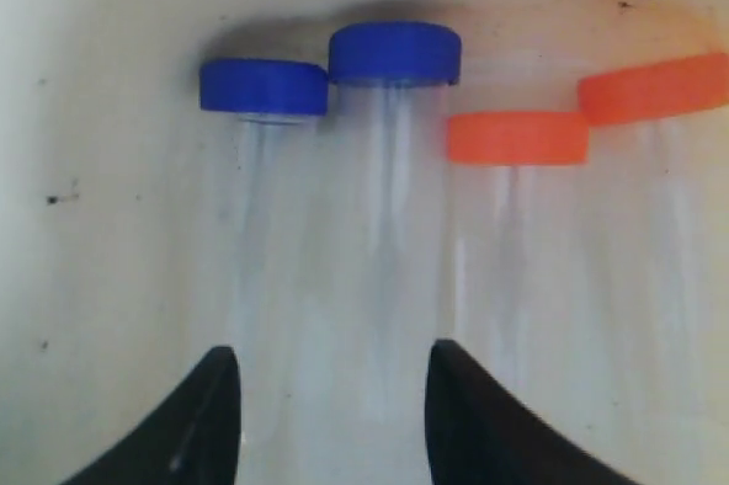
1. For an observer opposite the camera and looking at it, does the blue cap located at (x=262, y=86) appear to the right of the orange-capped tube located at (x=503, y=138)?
Yes.
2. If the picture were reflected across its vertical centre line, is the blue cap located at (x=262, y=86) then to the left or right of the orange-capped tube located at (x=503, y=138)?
Right.
